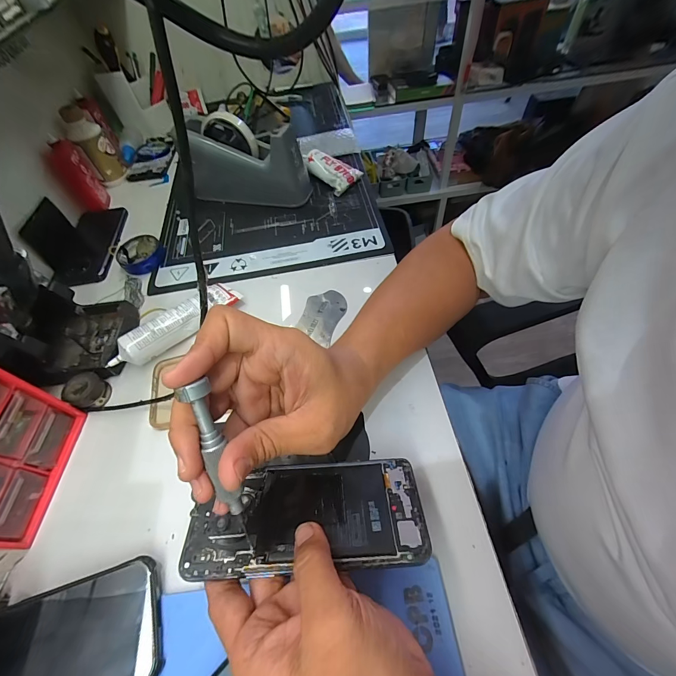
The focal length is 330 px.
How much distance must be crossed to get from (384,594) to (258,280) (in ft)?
1.21

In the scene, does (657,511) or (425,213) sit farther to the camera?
(425,213)

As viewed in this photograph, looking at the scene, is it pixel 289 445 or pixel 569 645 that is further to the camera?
pixel 569 645

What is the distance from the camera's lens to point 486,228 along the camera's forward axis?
33.2cm

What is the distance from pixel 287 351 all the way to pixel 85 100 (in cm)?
69.4

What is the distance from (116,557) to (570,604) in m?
0.45

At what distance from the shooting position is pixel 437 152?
136.8 centimetres

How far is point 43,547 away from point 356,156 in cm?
65.3

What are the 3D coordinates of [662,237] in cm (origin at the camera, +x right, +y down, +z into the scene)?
(20.1, -6.2, 20.7)

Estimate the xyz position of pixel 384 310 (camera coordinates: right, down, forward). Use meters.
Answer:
(0.042, -0.025, 0.297)

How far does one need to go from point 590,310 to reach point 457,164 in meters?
1.33

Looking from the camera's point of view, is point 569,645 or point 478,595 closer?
point 478,595

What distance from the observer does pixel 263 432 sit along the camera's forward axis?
193mm

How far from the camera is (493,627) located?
0.24 meters

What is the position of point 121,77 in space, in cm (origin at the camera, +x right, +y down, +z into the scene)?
(-39.8, -47.8, 61.1)

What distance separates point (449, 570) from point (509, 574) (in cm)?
18.8

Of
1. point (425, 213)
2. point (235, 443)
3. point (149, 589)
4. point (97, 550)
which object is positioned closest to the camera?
point (235, 443)

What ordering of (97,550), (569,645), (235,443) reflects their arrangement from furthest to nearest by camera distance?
1. (569,645)
2. (97,550)
3. (235,443)

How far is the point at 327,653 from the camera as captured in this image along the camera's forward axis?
0.487 feet

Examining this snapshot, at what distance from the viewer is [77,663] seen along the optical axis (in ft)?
0.73

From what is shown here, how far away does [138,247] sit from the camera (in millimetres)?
493

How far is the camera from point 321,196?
0.54 metres

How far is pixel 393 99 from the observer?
1.12m
